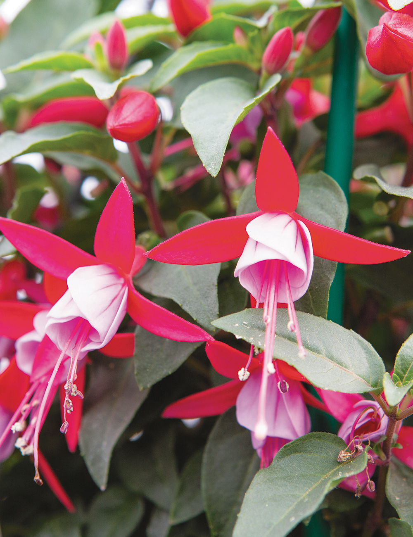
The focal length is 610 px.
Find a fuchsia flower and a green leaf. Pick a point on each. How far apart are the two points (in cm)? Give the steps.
Fuchsia flower: at (271, 252), depth: about 19.6 cm
Green leaf: at (320, 345), depth: about 20.0 cm
Offset across the image: about 3.5 cm
Depth offset = 20.0 - 19.6 = 0.4 cm
Distance = sqrt(offset across the image^2 + depth offset^2) = sqrt(3.5^2 + 0.4^2) = 3.5 cm
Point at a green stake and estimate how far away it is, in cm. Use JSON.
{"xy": [341, 134], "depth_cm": 25.4}
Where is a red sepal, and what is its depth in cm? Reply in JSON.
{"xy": [206, 242], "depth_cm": 20.6}
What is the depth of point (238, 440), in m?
0.252
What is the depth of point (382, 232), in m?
0.288
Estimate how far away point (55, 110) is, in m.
0.323
